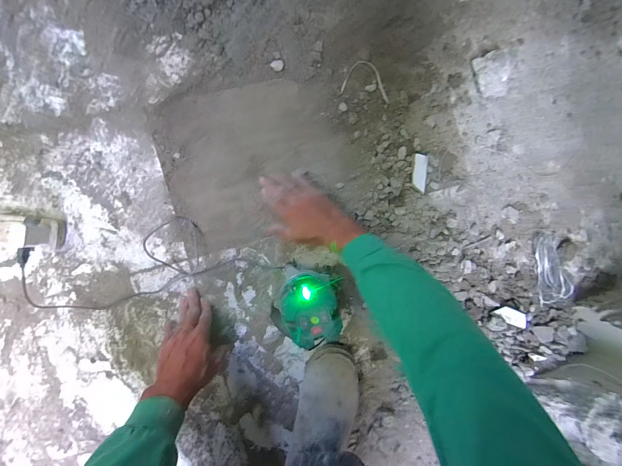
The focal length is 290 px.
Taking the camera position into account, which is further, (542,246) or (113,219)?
(542,246)

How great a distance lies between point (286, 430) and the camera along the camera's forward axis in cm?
58.8

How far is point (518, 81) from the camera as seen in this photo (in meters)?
0.653

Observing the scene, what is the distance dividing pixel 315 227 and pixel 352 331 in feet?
0.821

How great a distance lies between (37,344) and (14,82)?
486 mm

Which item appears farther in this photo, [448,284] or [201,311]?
[448,284]

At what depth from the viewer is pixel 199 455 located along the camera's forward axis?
577mm

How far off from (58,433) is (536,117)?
1195mm

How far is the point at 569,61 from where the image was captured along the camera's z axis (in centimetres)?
68.0

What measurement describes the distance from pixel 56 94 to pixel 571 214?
1.105m

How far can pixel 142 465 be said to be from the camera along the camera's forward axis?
0.311 m

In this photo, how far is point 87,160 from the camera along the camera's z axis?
0.535 metres

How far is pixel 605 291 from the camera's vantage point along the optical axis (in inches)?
25.97

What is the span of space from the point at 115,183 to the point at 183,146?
0.468 ft

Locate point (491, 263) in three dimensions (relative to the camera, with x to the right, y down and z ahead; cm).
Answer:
(39.5, 6.8, 62.6)

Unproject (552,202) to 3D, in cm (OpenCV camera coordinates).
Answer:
(55.2, -6.9, 65.6)

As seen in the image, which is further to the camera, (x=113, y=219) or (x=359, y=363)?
(x=359, y=363)

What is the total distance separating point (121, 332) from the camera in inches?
21.60

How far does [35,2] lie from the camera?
532mm

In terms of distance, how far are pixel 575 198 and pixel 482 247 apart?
27.1 cm

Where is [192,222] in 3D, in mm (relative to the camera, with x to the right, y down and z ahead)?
(-230, -21, 557)
